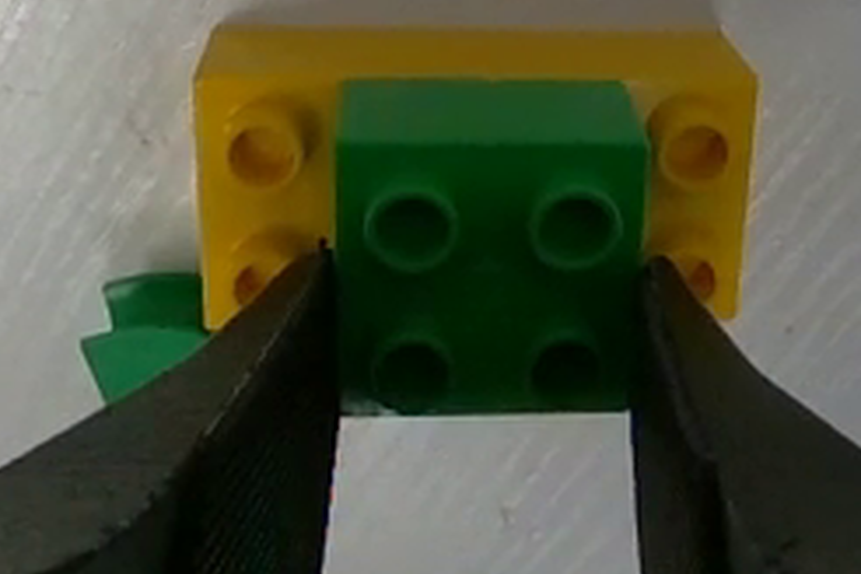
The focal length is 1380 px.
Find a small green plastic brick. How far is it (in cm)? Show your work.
Position in the image: (488, 194)
Edges: (491, 82), (491, 411)
Apparent size = 411 - 82 = 329 px
Real size ≈ 3.6 cm
Depth = focal length · real size / apparent size = 1380 · 3.6 / 329 = 15.1 cm
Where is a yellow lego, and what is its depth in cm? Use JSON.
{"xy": [271, 82], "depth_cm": 15.2}
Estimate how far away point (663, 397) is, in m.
0.107
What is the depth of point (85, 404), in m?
0.182
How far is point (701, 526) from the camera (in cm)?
7.8
